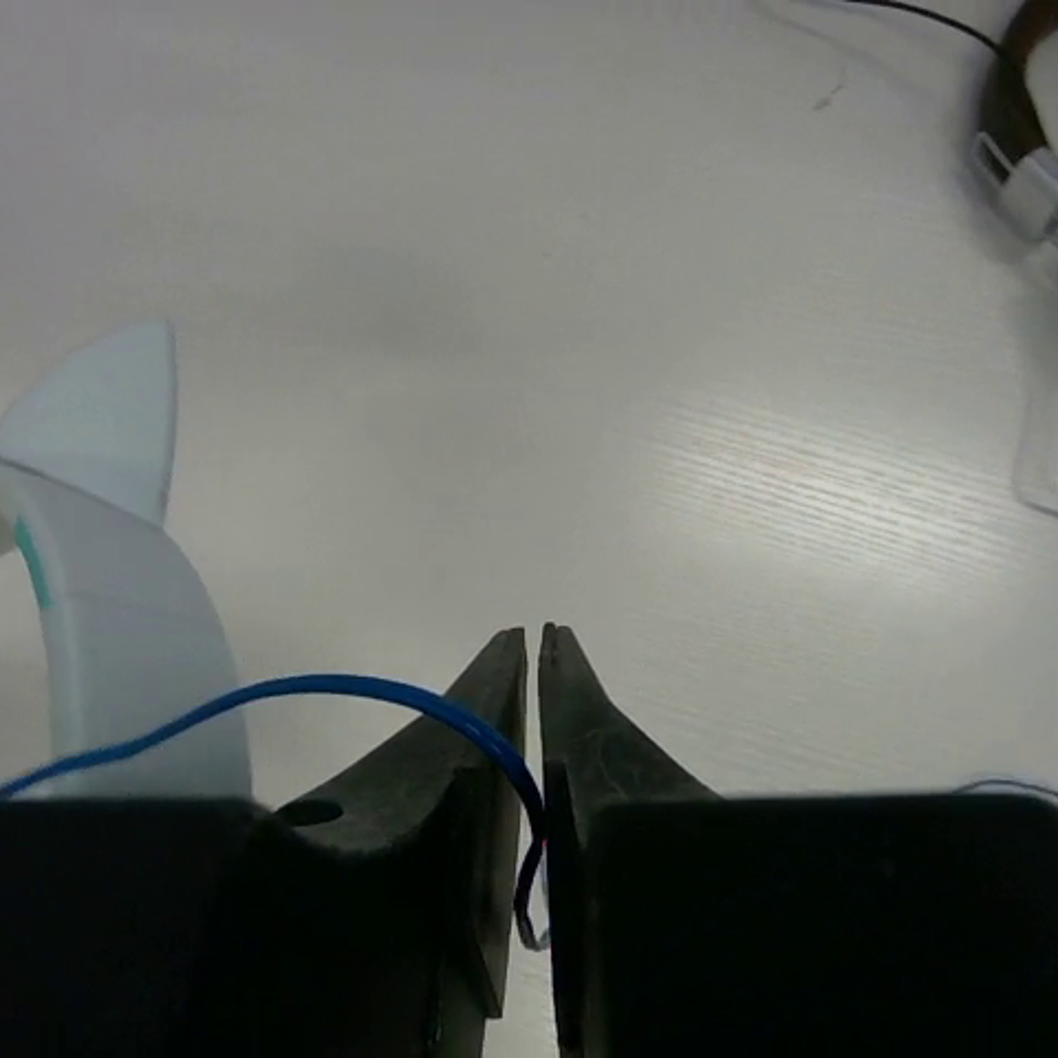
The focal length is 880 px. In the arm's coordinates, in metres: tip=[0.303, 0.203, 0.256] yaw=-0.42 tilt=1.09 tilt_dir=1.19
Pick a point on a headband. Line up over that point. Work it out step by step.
Headband: pixel (120, 596)
Going straight down, the gripper lands at: (603, 694)
Offset right in the image ≈ -0.058 m
Offset up in the image ≈ 0.007 m
Image right, in the arm's axes = (cos(yaw), sin(yaw)) = (cos(-0.42), sin(-0.42)) = (0.913, -0.408)
Image up, in the arm's axes = (-sin(yaw), cos(yaw)) = (0.408, 0.913)
Move = offset right · image right + offset up · image up = -0.058 · (0.913, -0.408) + 0.007 · (0.408, 0.913) = (-0.050, 0.030) m
Goal = tip + move = (0.303, 0.203) + (-0.050, 0.030) = (0.253, 0.233) m
Length of the move = √((-0.050)² + 0.030²) = 0.058 m
Lined up before the move (within 0.02 m)? 0.058 ≥ 0.02, so no
